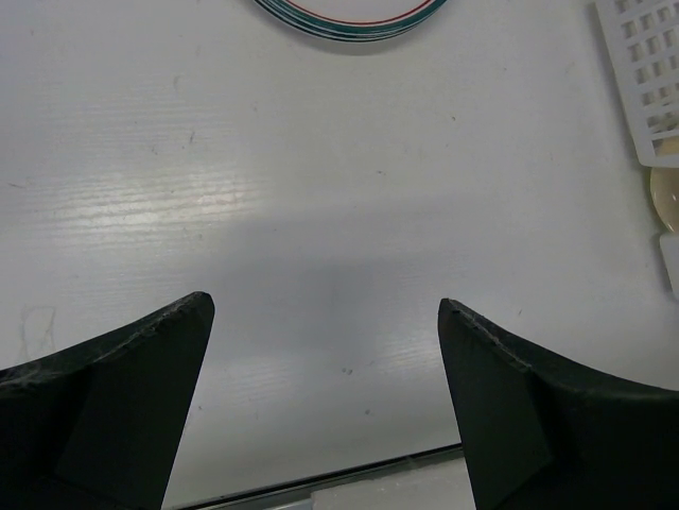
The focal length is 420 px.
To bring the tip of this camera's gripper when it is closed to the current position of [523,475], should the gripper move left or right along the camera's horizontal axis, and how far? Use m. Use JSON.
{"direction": "right", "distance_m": 0.042}

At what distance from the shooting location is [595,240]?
0.380m

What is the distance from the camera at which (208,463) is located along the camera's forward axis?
1.022ft

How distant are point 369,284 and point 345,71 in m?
0.163

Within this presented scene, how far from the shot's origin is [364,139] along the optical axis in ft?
1.054

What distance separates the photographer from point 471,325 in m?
0.112

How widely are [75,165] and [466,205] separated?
0.291m

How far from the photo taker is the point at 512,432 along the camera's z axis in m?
0.085

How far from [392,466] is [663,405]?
341 mm

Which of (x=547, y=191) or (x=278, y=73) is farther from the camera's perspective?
(x=547, y=191)

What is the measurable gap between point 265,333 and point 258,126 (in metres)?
0.152

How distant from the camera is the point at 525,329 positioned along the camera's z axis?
0.370 metres

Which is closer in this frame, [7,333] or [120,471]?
[120,471]

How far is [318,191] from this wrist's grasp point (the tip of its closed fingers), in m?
0.180

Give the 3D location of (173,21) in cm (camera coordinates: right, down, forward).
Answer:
(-11.4, -16.2, 28.3)

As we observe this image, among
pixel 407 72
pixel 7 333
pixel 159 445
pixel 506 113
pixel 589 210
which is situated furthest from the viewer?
pixel 589 210

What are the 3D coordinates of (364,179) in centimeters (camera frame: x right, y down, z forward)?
(1.9, -6.2, 32.4)

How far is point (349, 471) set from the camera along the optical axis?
340mm

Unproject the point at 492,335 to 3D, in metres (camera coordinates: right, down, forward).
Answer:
(0.038, 0.019, 0.104)

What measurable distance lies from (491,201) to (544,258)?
2.93 inches

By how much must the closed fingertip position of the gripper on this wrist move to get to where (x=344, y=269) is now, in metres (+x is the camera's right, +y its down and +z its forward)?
(0.010, -0.009, 0.176)

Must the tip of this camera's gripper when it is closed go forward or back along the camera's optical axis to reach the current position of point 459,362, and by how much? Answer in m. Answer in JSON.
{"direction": "back", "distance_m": 0.028}

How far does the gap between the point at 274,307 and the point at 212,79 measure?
0.555 feet

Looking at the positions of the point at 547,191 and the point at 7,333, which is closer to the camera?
the point at 7,333

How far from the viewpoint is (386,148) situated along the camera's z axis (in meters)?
0.326

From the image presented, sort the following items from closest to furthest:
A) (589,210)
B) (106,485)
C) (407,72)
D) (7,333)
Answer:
(106,485)
(7,333)
(407,72)
(589,210)

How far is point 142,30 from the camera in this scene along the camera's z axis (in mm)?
278
